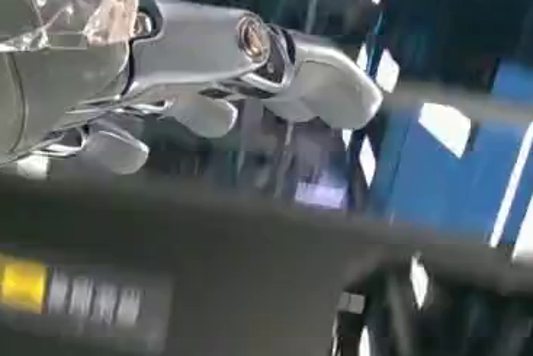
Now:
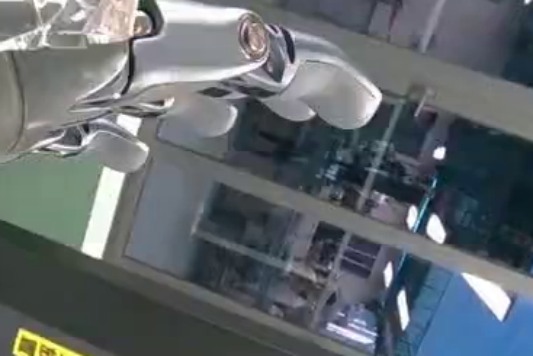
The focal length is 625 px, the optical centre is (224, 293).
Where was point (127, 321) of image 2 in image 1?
[21, 212]
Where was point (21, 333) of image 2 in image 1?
out of view
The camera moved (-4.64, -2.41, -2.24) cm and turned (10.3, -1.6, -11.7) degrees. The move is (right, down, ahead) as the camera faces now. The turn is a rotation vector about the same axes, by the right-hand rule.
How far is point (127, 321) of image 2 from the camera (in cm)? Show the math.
In image 1: (21, 212)
Lens distortion: small
With the camera's turn undone = (21, 212) rotated by (-10.3, 1.6, 11.7) degrees = (51, 287)
Parallax in x = 51 - 127 = -76 px
Pixels from centre = 51 - 224 = -173 px
Depth = (focal length * move right - pixels from centre * move ahead) / parallax = (625 * (-4.64) - (-173) * (-2.24)) / (-76) = (-2900 - 387.52) / (-76) = -3287.52 / (-76) = 43.3 cm
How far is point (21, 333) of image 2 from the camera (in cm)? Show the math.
In image 1: out of view, so can't triangulate
Depth by eye ≈ 45.7 cm
